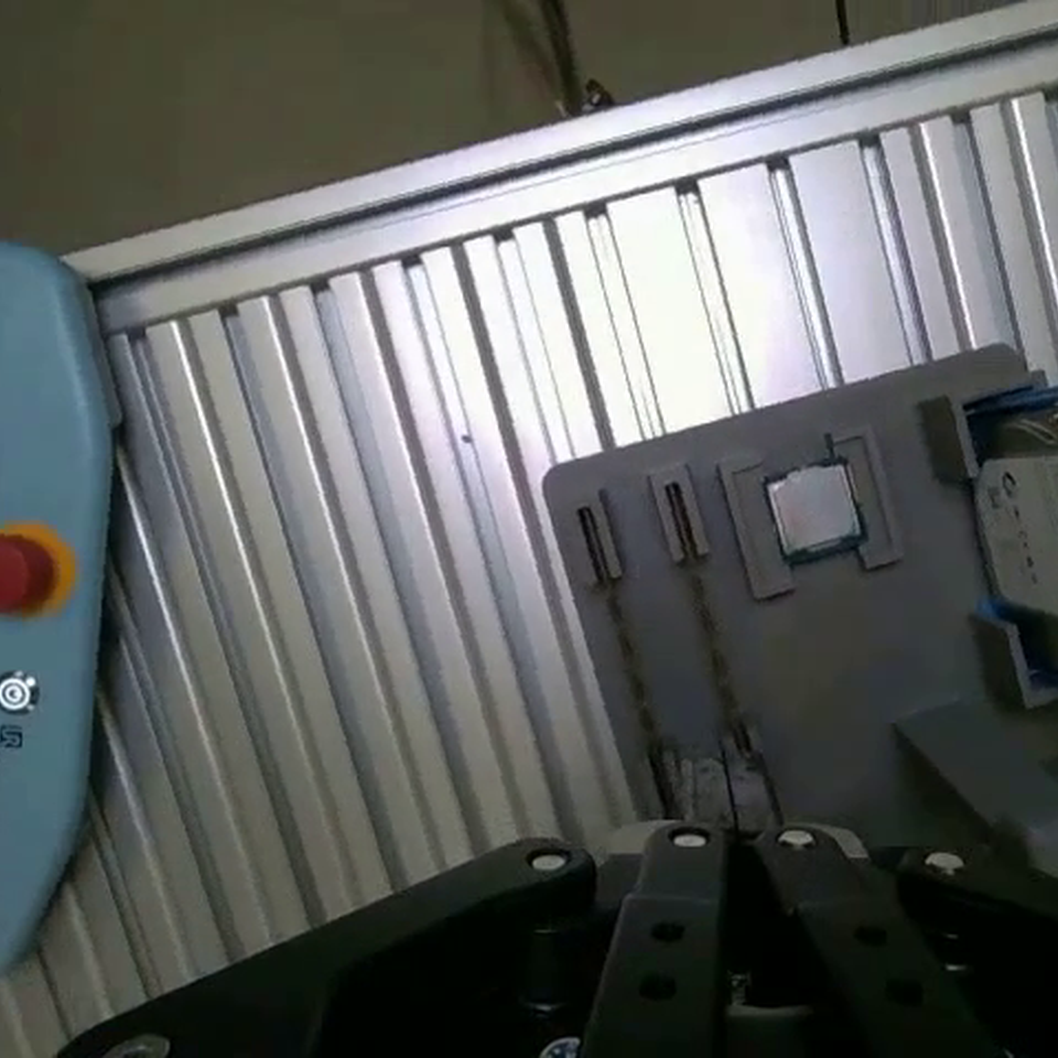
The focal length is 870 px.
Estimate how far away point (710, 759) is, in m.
0.369
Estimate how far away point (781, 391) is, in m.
0.368
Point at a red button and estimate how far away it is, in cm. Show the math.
Pixel: (3, 571)
Edges: (3, 534), (3, 611)
Apparent size = 611 − 534 = 77 px
True size ≈ 2.8 cm
Distance = focal length × true size / apparent size = 870 × 2.8 / 77 = 31.6 cm
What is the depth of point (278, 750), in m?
0.378
